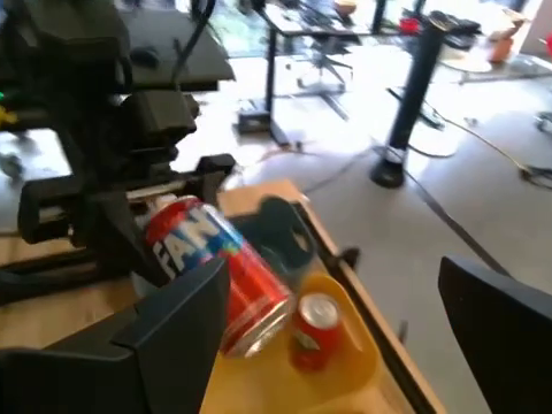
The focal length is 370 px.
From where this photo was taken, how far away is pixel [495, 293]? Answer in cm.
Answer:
7.6 cm
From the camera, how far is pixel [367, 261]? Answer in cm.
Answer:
187.4 cm
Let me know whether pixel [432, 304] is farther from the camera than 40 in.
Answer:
yes
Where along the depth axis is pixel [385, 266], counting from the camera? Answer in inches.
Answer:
72.9 in
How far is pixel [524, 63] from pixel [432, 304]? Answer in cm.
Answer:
397.0 cm
